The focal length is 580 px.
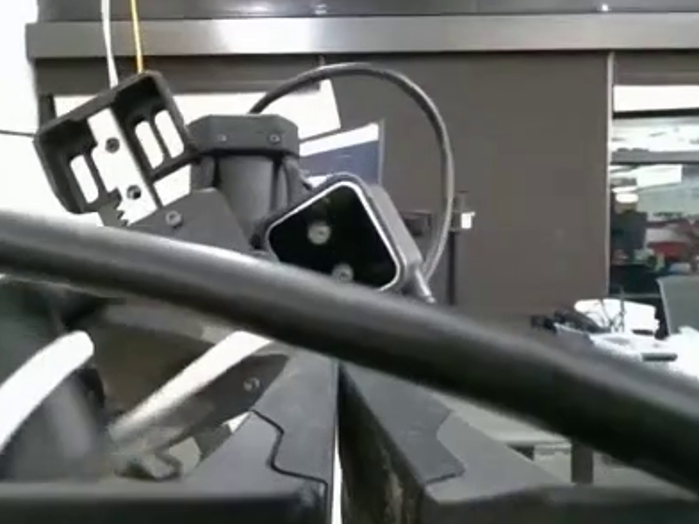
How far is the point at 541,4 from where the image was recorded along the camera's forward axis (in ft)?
10.283

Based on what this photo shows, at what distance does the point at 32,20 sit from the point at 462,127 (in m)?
2.426

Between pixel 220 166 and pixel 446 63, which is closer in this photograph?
pixel 220 166

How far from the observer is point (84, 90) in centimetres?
300.4

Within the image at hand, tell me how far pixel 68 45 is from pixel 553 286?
2.870 m

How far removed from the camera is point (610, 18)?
3152mm

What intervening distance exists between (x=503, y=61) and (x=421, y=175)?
723 mm

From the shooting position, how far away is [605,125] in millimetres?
3161

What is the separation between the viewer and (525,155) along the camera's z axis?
3.101 metres

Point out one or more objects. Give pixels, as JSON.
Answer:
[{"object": "white cord", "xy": [20, 409]}]

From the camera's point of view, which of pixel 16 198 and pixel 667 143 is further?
pixel 667 143

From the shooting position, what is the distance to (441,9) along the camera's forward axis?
307.9 cm

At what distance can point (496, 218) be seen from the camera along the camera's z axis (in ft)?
10.108

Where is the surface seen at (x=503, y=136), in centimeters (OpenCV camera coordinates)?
(78.6, -65.0, 308.5)

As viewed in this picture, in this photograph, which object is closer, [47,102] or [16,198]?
[16,198]

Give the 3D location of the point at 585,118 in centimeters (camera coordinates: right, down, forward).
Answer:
(121.6, -74.7, 314.6)

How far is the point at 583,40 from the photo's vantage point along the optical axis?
3133 millimetres

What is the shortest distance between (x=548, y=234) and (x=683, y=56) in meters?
1.258
